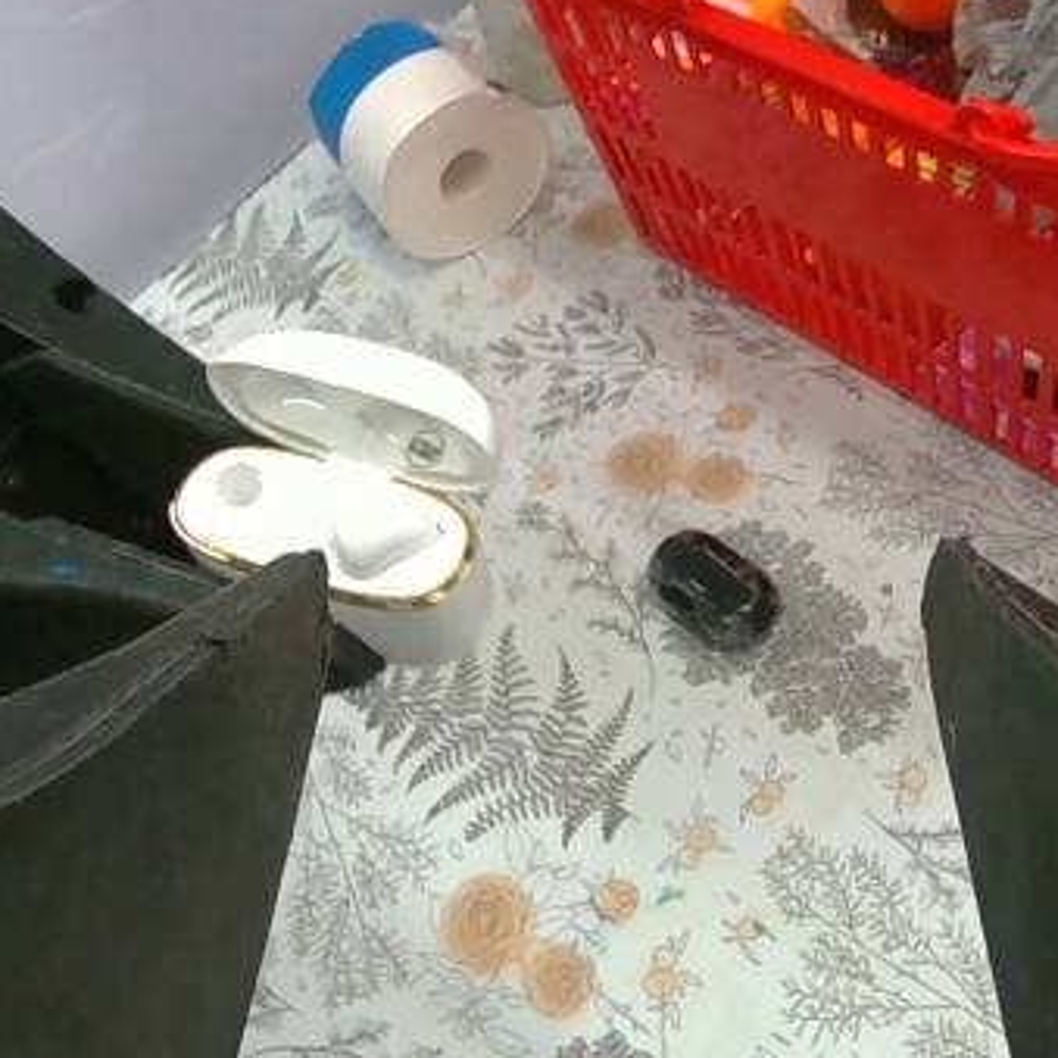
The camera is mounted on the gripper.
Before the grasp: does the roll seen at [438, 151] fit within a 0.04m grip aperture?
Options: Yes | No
No

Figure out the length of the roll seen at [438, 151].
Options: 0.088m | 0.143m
0.143m

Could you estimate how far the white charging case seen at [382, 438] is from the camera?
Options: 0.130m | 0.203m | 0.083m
0.203m

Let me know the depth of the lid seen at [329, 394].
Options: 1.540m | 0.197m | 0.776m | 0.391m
0.197m

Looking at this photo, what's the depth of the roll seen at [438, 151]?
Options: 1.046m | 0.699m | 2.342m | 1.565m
0.699m

